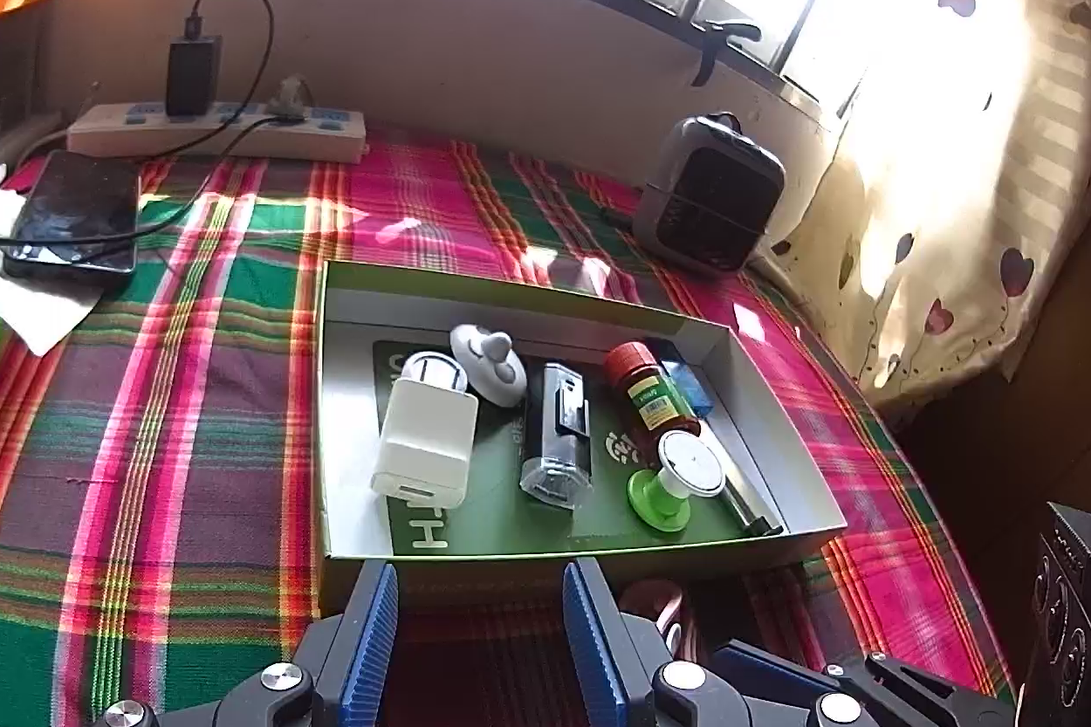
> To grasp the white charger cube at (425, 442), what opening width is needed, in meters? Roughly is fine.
0.03 m, roughly.
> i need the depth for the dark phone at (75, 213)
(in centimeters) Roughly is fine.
Estimated at 22 cm.
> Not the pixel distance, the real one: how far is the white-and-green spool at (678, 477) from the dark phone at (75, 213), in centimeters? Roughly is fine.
Estimated: 34 cm.
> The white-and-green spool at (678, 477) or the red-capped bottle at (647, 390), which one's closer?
That would be the white-and-green spool.
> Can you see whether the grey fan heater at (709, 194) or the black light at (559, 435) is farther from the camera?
The grey fan heater is deeper.
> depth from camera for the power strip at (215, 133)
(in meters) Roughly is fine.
I'd say 0.33 m.
